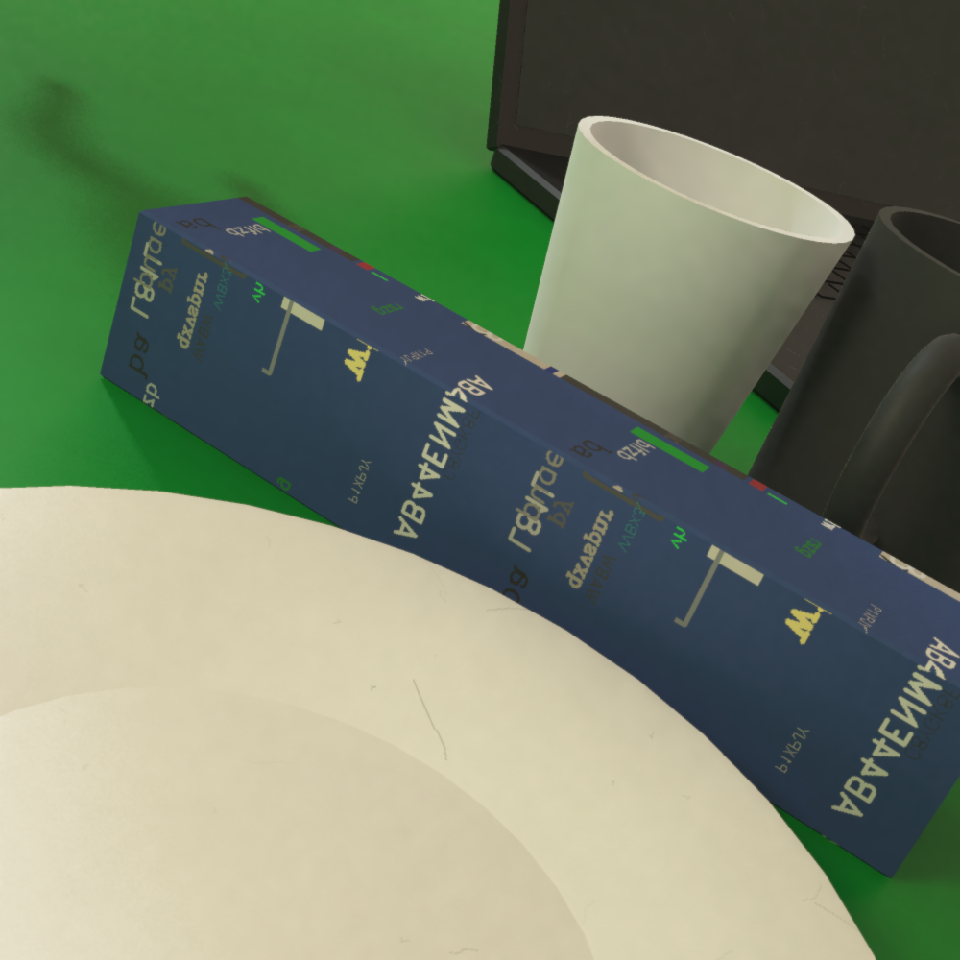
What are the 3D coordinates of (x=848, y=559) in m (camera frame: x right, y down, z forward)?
(0.073, 0.016, 0.271)

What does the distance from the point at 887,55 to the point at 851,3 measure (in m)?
0.038

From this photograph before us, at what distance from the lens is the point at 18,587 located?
22.6 centimetres

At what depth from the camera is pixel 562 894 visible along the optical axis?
21.9 centimetres

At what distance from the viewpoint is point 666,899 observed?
0.714 ft

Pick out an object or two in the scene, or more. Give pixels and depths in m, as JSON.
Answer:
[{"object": "cup", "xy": [676, 274], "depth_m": 0.315}, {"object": "mug", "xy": [854, 381], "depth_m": 0.339}]

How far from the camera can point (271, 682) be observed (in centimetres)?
23.8

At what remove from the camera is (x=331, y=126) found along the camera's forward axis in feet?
1.892

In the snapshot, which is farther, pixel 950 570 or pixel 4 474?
pixel 950 570

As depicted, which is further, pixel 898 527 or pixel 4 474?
pixel 898 527

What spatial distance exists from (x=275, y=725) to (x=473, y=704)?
3.6 cm

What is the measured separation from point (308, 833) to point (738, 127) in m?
0.540

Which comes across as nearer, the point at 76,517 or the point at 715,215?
the point at 76,517

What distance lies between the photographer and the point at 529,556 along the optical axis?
0.911 ft

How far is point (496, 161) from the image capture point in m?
0.599

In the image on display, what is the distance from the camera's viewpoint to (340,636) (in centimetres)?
24.8

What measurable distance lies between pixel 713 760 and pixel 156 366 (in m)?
0.153

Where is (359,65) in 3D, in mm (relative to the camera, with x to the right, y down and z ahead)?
(-61, -208, 691)
